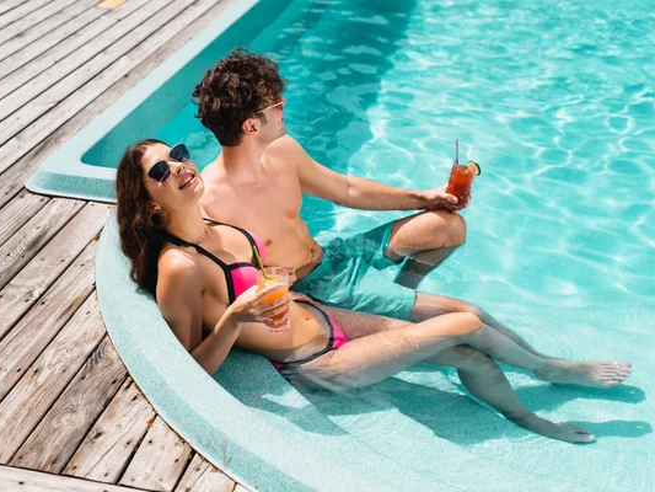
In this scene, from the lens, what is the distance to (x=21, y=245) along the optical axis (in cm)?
347

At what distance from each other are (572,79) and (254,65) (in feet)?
13.9

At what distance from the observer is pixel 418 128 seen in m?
5.92

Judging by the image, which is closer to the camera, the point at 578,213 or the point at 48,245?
the point at 48,245

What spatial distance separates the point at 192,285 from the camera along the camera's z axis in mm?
2623

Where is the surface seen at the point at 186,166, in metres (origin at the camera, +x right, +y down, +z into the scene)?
(-0.49, -0.28, 2.71)

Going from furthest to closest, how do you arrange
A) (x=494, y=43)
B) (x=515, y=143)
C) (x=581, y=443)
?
(x=494, y=43) → (x=515, y=143) → (x=581, y=443)

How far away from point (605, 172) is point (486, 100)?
1.32 meters

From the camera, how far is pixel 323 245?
12.4 ft

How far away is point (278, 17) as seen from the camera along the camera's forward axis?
25.1ft

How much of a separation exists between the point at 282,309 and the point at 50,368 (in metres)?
0.91

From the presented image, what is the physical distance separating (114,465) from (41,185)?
2026 mm

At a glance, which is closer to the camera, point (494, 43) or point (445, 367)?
point (445, 367)

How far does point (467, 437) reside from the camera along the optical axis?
2.96 metres

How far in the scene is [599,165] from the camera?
539cm

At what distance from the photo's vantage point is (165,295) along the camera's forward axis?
8.70 feet

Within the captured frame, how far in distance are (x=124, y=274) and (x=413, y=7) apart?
235 inches

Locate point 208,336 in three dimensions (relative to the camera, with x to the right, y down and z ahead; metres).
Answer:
(-0.41, 0.31, 2.64)

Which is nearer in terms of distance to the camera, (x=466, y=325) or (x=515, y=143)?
(x=466, y=325)

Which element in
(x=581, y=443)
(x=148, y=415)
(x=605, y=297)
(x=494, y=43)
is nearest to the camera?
(x=148, y=415)

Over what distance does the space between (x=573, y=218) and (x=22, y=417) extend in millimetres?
3530

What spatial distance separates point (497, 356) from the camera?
3.06 metres

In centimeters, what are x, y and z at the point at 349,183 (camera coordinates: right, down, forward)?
(10, -29, 364)
